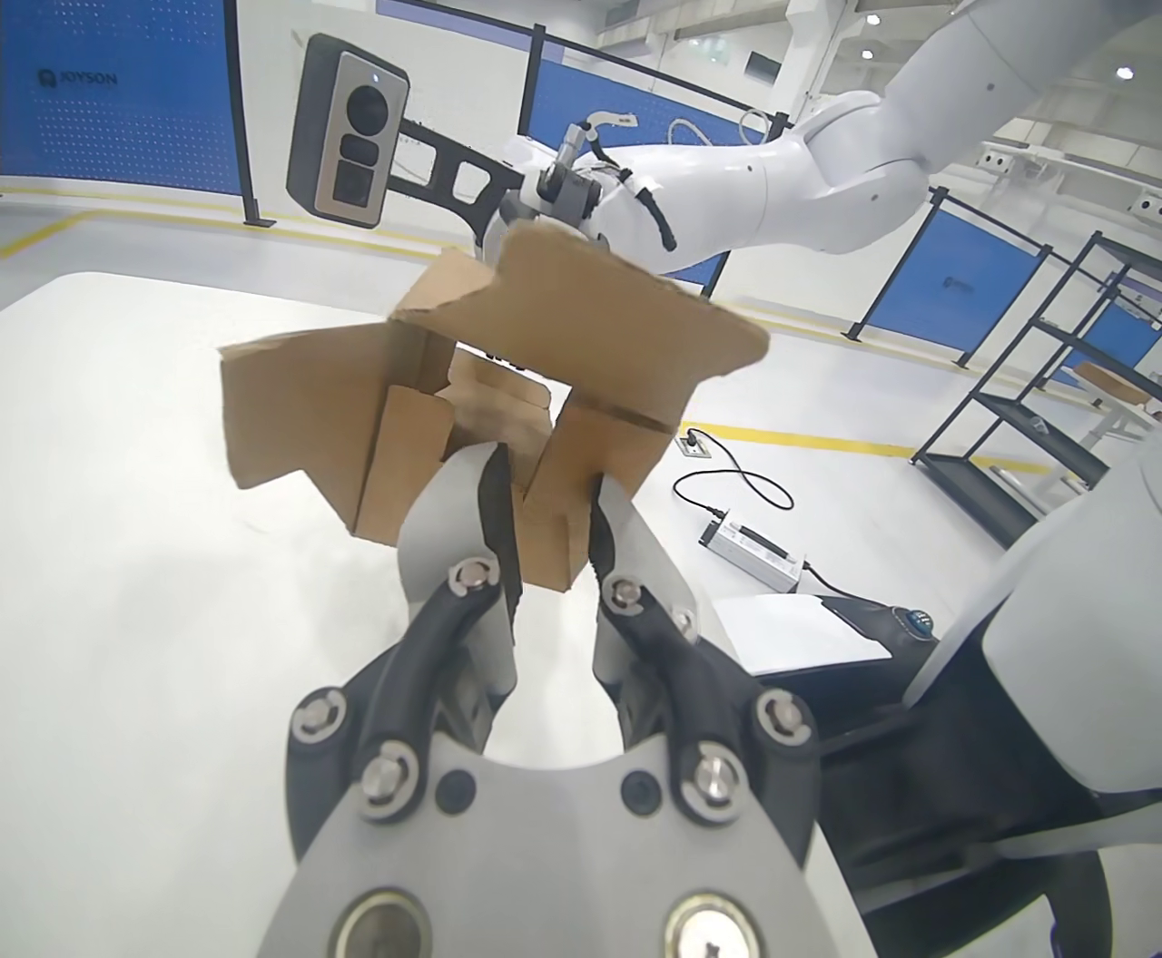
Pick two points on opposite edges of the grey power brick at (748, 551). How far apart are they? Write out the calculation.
Actual size: about 27.5 cm
Endpoints: (709, 525), (797, 583)
Size in pixels = sqrt((797 - 709)^2 + (583 - 525)^2) = 105 px
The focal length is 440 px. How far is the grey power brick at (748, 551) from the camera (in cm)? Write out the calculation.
Distance = focal length * actual size / size in pixels = 440 * 27.5 / 105 = 115.2 cm
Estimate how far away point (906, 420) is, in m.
2.389
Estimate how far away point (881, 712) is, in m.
0.603
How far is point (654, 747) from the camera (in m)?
0.062
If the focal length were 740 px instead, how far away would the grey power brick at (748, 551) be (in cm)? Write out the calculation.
Distance = focal length * actual size / size in pixels = 740 * 27.5 / 105 = 193.8 cm
